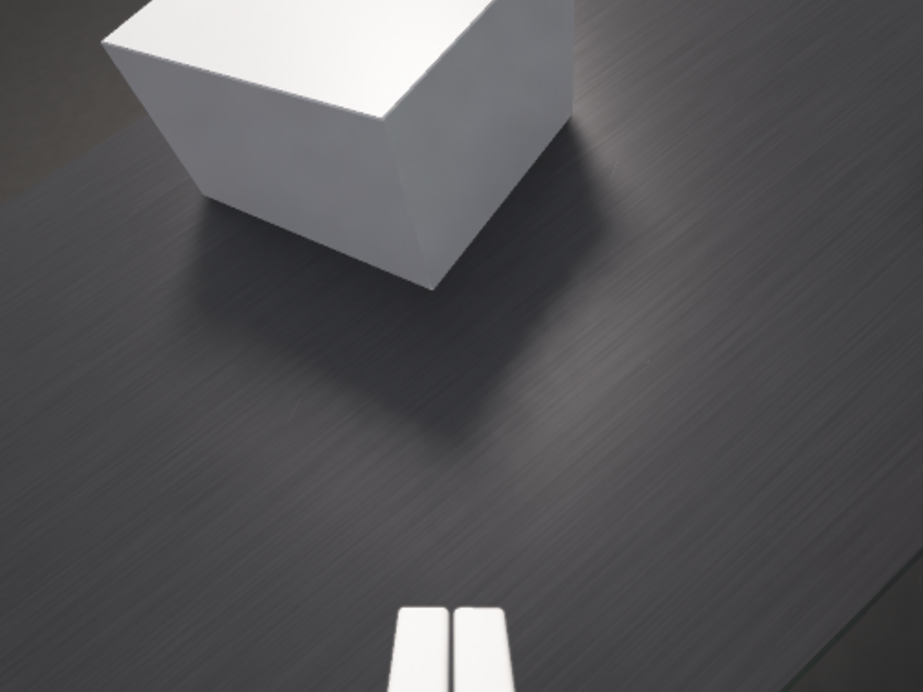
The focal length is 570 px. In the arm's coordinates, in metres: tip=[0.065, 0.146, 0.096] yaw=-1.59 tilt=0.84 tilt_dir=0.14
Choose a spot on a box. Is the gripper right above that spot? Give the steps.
Box: pixel (366, 70)
Going straight down, the gripper lands at: (497, 680)
Error right in the picture ≈ -0.035 m
Error up in the picture ≈ 0.208 m
Picture right, in the arm's axes = (cos(yaw), sin(yaw)) = (cos(-1.59), sin(-1.59)) = (-0.019, -1.000)
Picture up, in the arm's axes = (-sin(yaw), cos(yaw)) = (1.000, -0.019)
Move = error right · picture right + error up · picture up = -0.035 · (-0.019, -1.000) + 0.208 · (1.000, -0.019) = (0.209, 0.031) m
Goal = tip + move = (0.065, 0.146) + (0.209, 0.031) = (0.274, 0.177) m
Distance to move = √(0.209² + 0.031²) = 0.211 m
Lined up (within 0.02 m)? 0.211 ≥ 0.02, so no
